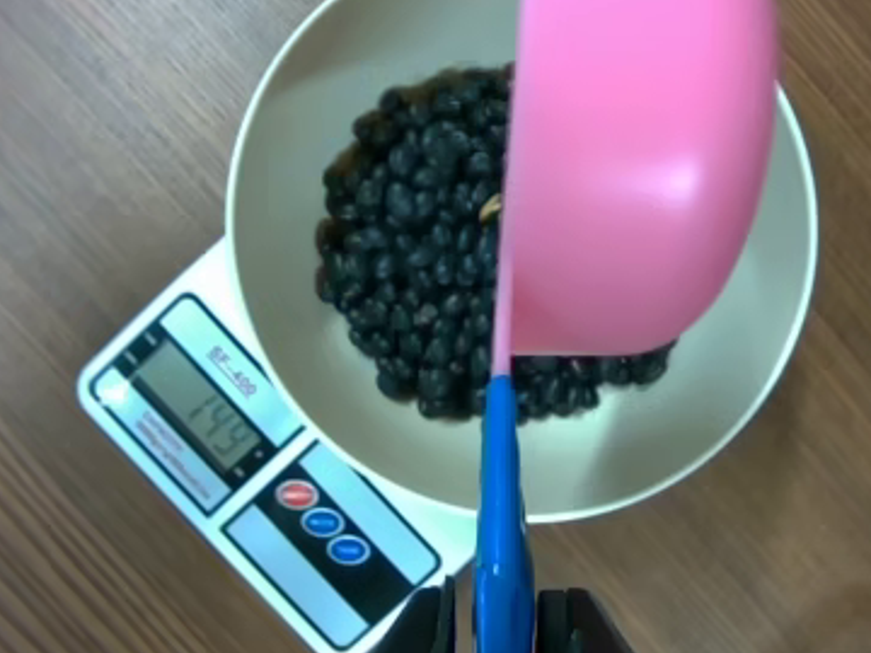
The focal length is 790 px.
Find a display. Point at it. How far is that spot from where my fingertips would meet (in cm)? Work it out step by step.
Where the fingertips would meet: pixel (505, 627), depth ~ 9.5 cm
Display: pixel (168, 376), depth ~ 29.4 cm
Ahead = object depth - fingertip depth = 29.4 - 9.5 = 19.9 cm
Right of the fingertips ~ -12.7 cm
Down from the fingertips ~ -2.1 cm
Distance = sqrt(ahead**2 + right**2 + down**2) = sqrt(19.9**2 + (-12.7)**2 + (-2.1)**2) = 23.7 cm
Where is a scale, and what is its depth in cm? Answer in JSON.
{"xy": [335, 542], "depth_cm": 29.7}
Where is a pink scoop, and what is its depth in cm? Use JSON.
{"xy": [647, 54], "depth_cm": 10.2}
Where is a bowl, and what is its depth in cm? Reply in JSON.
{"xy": [422, 18], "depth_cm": 24.5}
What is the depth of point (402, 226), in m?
0.261
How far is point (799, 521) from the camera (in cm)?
33.2
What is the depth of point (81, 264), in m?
0.311
